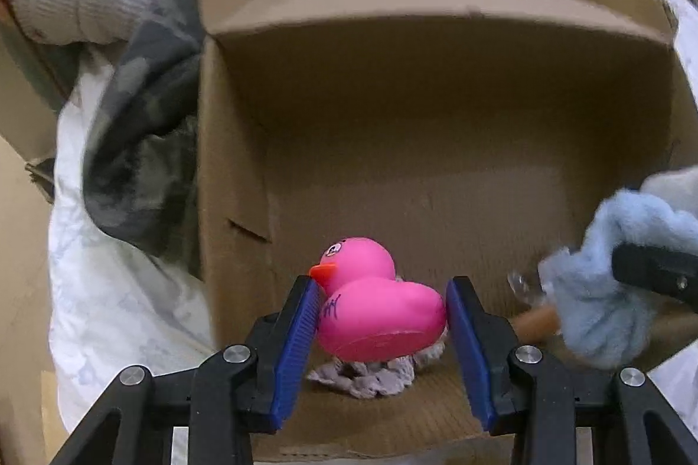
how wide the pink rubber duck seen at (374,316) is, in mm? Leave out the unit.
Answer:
35
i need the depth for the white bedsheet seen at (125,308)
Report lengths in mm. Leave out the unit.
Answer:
201
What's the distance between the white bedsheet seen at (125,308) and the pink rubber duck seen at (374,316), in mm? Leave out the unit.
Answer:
210
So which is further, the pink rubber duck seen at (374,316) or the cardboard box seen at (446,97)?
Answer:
cardboard box
